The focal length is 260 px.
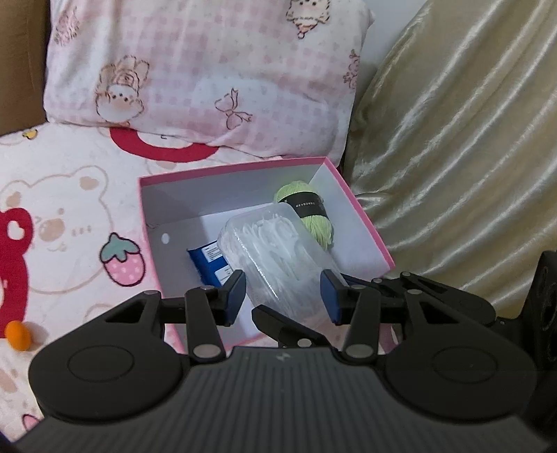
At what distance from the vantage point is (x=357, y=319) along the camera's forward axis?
0.248 ft

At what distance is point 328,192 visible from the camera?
414mm

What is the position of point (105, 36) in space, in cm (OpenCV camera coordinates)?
(-28.8, -29.2, 27.3)

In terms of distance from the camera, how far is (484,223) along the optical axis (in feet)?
1.468

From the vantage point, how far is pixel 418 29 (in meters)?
0.532

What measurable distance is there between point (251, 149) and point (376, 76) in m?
0.507

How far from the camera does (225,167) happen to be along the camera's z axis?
315 millimetres

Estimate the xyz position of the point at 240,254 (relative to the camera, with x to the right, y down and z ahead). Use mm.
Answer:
(-25, 24, 157)

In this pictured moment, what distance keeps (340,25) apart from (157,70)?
0.333 metres

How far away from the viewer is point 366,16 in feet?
1.253

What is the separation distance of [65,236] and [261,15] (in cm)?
45.6

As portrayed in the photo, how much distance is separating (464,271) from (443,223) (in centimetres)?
13.4

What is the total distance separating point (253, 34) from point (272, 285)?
40.0cm

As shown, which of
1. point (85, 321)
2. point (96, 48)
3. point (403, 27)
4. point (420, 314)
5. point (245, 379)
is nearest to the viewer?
point (245, 379)

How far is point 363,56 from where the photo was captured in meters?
0.638

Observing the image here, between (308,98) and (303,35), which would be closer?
(303,35)

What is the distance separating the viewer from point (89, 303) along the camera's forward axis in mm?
250

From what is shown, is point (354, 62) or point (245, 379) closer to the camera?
point (245, 379)

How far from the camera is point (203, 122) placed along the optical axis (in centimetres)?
42.6

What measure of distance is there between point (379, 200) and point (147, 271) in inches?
26.45

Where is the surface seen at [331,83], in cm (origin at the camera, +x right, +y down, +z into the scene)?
(9.4, -24.8, 43.9)

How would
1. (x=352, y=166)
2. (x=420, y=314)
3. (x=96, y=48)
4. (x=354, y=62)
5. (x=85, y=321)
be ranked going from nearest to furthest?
(x=420, y=314) → (x=85, y=321) → (x=96, y=48) → (x=354, y=62) → (x=352, y=166)

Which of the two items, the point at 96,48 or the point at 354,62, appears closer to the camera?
the point at 96,48
